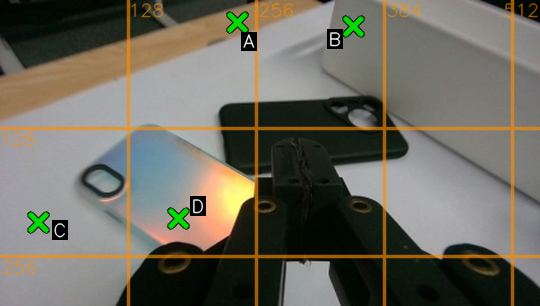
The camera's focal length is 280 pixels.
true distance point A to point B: 8.5 in
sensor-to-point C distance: 6.8 in
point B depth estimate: 10.4 in
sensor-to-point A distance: 16.5 in
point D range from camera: 7.0 in
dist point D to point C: 3.4 in
